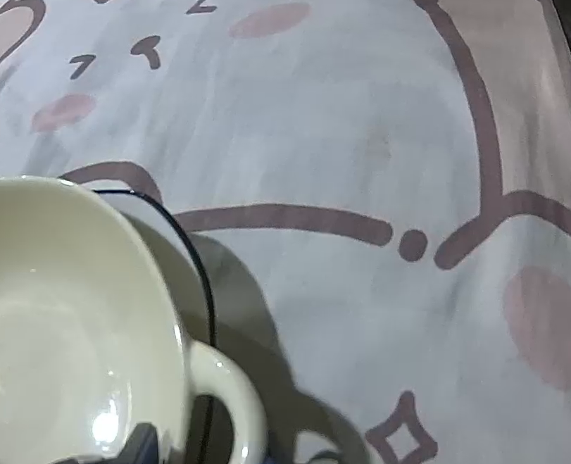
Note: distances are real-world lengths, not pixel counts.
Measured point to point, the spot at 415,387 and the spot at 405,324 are 0.026 meters apart.
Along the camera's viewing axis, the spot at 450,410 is 0.185 meters out.
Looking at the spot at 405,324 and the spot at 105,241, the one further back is the spot at 405,324.
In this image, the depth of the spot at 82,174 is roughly 0.273 meters.
